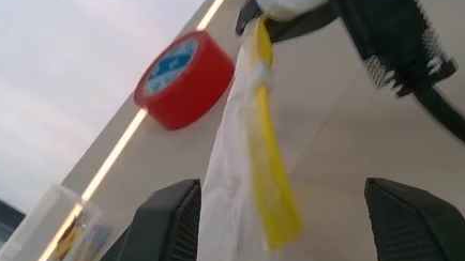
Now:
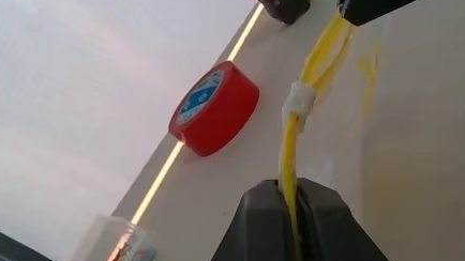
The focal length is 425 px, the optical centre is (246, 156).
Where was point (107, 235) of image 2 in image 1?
[62, 203]
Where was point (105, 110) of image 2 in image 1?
[72, 52]
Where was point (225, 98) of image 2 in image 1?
[197, 72]
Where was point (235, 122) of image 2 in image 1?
[205, 98]
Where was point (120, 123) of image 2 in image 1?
[87, 67]
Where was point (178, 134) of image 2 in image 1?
[144, 102]
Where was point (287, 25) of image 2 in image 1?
out of view
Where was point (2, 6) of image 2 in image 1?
out of view
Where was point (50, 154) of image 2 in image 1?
[10, 95]
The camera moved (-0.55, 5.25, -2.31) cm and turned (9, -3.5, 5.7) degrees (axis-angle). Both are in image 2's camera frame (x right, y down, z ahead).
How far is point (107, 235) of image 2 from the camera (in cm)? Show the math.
Same point in image 1: (62, 203)
Lens distortion: small
Corrected for the turn = (62, 203) rotated by (-9, 3.5, -5.7) degrees = (95, 287)
Shift in y = 287 - 235 = 52 px
Pixels from centre = 287 - 156 = 131 px
Depth = (focal length * move down - pixels from centre * move ahead) / shift = (425 * 5.25 - 131 * (-2.31)) / 52 = (2231.25 - (-302.61)) / 52 = 2533.86 / 52 = 48.7 cm
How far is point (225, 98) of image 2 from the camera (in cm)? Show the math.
Same point in image 1: (197, 72)
Lens distortion: small
Corrected for the turn = (197, 72) rotated by (-9, 3.5, -5.7) degrees = (219, 144)
Shift in y = 144 - 98 = 46 px
Pixels from centre = 144 - 156 = -12 px
Depth = (focal length * move down - pixels from centre * move ahead) / shift = (425 * 5.25 - (-12) * (-2.31)) / 46 = (2231.25 - 27.72) / 46 = 2203.53 / 46 = 47.9 cm
